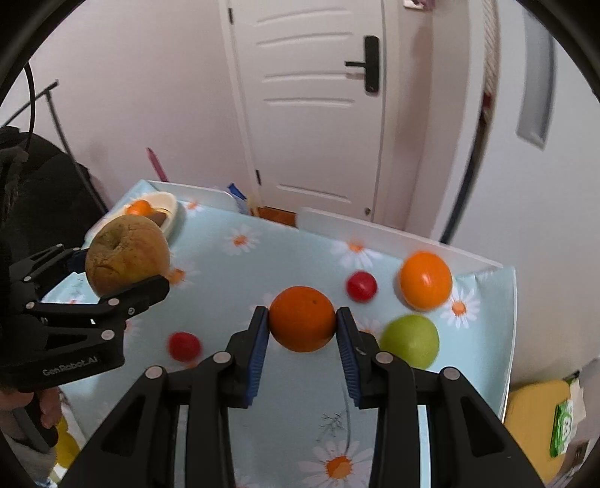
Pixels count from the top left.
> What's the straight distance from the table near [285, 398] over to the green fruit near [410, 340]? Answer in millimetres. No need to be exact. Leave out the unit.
113
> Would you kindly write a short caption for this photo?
A black gripper holds up an orange fruit in a room, with more fruit laid out beyond it.
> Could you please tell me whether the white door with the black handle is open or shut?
The white door with the black handle appears to be shut.
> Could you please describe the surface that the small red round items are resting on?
They are resting on a light blue covering printed with white daisies that have orange centres.
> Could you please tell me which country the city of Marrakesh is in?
Marrakesh is in Morocco.
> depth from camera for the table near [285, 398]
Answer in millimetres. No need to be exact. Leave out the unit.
170
